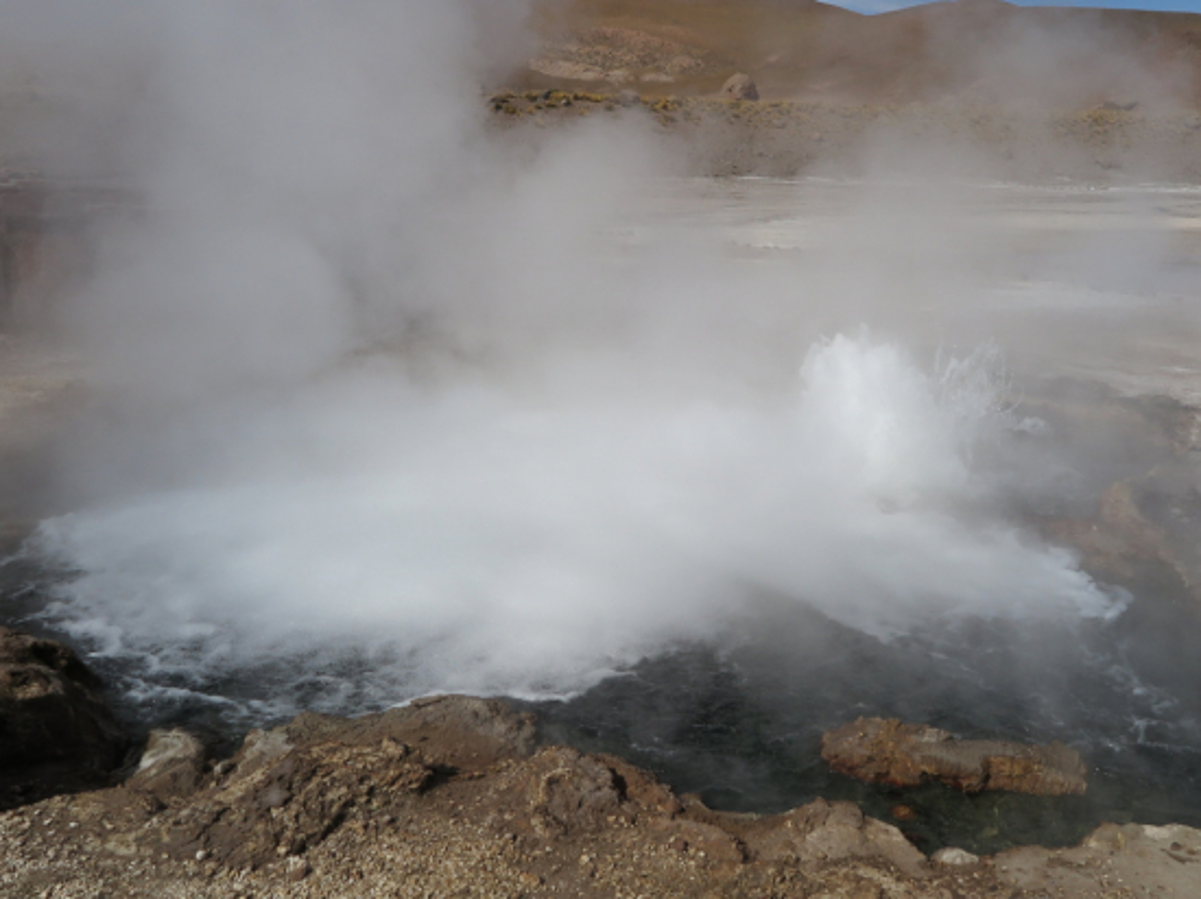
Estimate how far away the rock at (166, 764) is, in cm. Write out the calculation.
Edges: (126, 780), (203, 780)
Real span ≈ 25.7 cm
Span in the image = 203 - 126 = 77 px
Focal length ≈ 1010 px
Depth = focal length * real span / span in the image = 1010 * 25.7 / 77 = 337.1 cm
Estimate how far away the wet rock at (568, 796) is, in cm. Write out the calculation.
Edges: (511, 784), (623, 784)
Real span ≈ 34.5 cm
Span in the image = 623 - 511 = 112 px
Depth = focal length * real span / span in the image = 1010 * 34.5 / 112 = 311.1 cm
